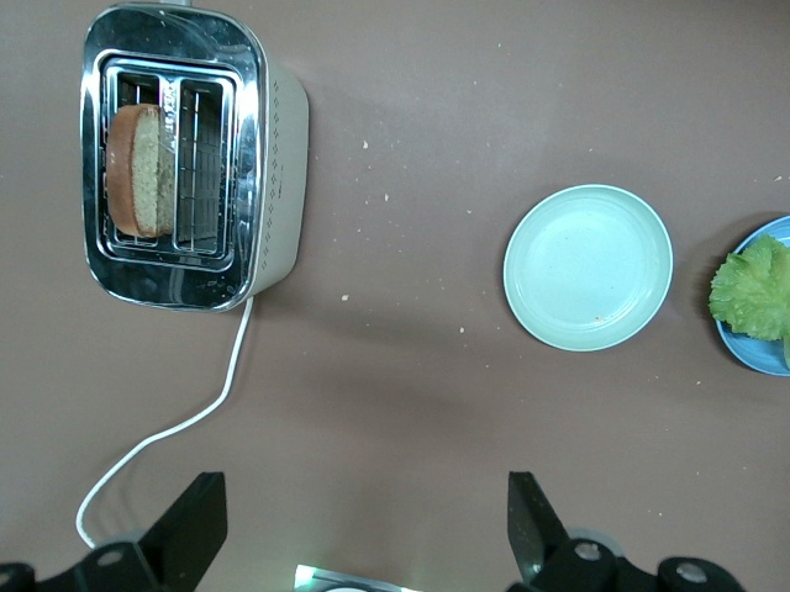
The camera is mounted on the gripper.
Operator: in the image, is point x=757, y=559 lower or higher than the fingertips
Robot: Lower.
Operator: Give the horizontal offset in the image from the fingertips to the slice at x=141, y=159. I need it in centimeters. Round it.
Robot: Left: 19 centimeters.
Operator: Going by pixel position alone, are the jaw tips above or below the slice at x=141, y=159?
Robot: Below.
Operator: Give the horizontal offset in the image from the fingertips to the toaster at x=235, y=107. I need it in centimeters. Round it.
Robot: Left: 12 centimeters.
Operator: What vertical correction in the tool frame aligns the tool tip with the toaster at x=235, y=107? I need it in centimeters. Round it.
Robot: Up: 20 centimeters.
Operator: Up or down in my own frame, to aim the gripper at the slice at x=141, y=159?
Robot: Up.
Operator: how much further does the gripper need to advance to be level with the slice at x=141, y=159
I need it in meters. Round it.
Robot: 0.21 meters.
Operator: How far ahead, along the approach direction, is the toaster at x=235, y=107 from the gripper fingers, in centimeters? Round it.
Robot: 24 centimeters.
